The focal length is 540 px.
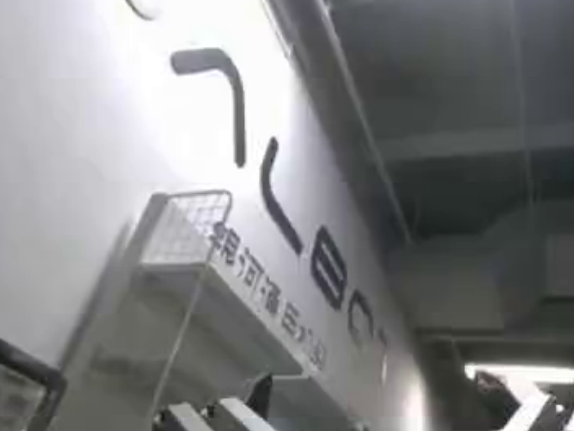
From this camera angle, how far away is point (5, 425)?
608 millimetres

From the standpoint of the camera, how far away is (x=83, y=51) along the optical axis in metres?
1.688

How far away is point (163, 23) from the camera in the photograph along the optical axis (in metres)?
2.000

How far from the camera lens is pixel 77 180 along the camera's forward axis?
1.631m

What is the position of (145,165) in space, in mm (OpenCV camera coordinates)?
(-459, -160, 1878)

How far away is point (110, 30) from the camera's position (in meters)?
1.781

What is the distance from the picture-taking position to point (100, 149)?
1.718 m

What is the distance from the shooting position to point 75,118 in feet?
5.396

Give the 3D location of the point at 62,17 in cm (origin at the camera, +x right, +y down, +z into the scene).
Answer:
(-61.7, -54.8, 163.6)

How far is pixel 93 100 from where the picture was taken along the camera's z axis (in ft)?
5.607

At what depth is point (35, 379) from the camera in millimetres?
644
